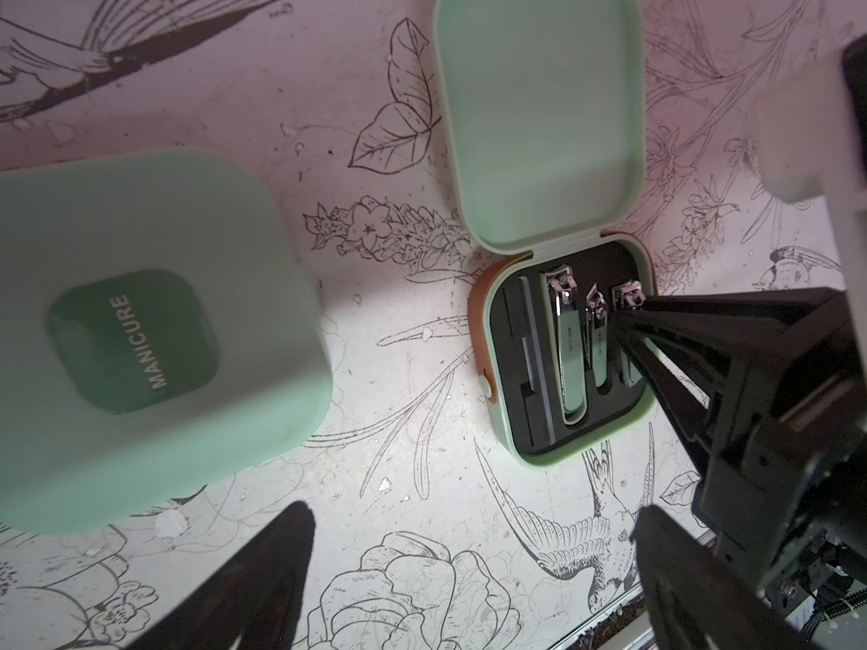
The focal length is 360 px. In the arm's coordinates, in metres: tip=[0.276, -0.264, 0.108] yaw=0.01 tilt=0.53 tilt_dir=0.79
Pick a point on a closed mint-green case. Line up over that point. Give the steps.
Closed mint-green case: at (133, 338)
Spot straight below the gripper: (403, 407)
Gap right in the image ≈ -0.093 m
Gap up in the image ≈ 0.043 m
Image right, in the arm's axes = (cos(yaw), sin(yaw)) = (cos(0.01), sin(0.01)) = (1.000, 0.010)
Image up, in the arm's axes = (-sin(yaw), cos(yaw)) = (-0.010, 1.000)
Move = gap right × image right + gap up × image up = -0.093 × (1.000, 0.010) + 0.043 × (-0.010, 1.000) = (-0.093, 0.042) m
Goal = tip + move = (0.276, -0.264) + (-0.093, 0.042) = (0.183, -0.222) m
Length of the move = √((-0.093)² + 0.042²) = 0.102 m
Lined up already (within 0.02 m)? 0.102 ≥ 0.02, so no
